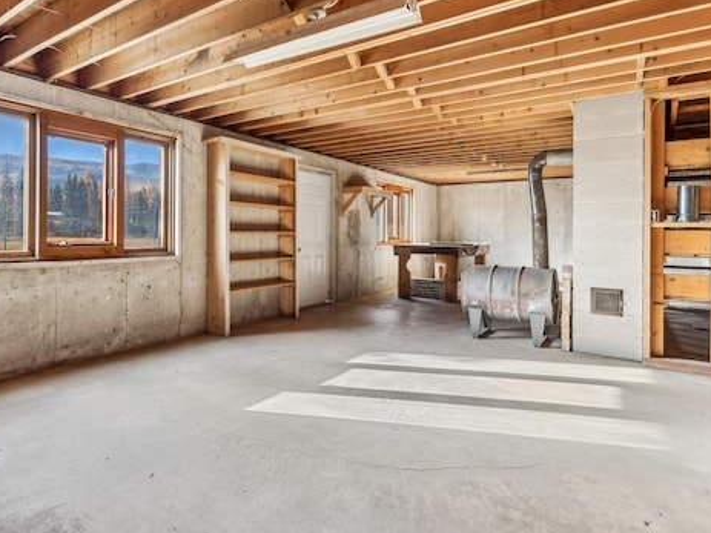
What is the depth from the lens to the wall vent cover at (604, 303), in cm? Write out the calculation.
Edge pixels: (590, 303), (623, 303)
Physical span across the view ≈ 30.9 cm
Span in the image = 623 - 590 = 33 px
Focal length ≈ 440 px
Depth = focal length * physical span / span in the image = 440 * 30.9 / 33 = 412.0 cm
